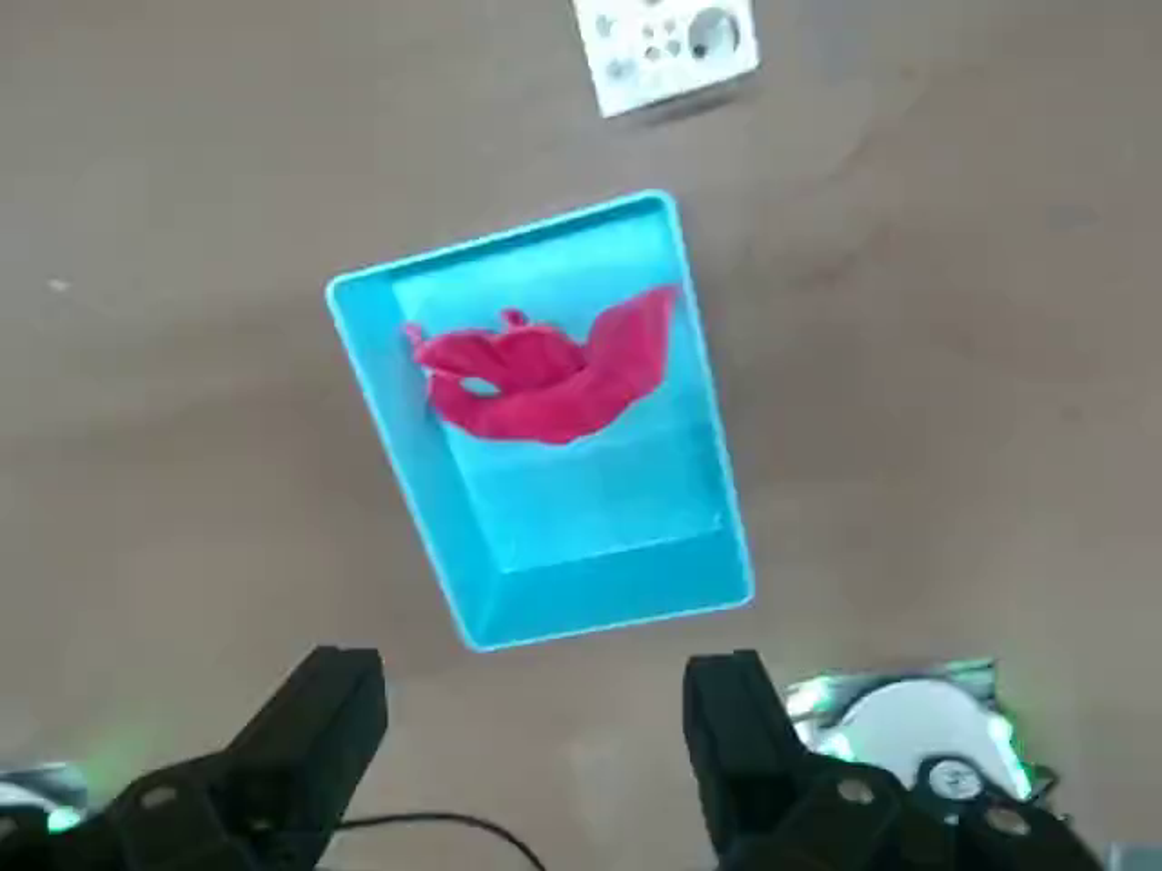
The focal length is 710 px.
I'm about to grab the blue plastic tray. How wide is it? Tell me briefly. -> Around 26.6 centimeters, I'd say.
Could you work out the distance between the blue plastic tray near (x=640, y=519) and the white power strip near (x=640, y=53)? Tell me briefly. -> Around 37.8 centimeters.
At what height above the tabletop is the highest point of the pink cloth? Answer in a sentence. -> Its top is 4.9 centimeters up.
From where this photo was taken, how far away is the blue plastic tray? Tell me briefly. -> Depth: 64.5 centimeters.
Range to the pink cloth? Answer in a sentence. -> It's roughly 57.5 centimeters from the lens.
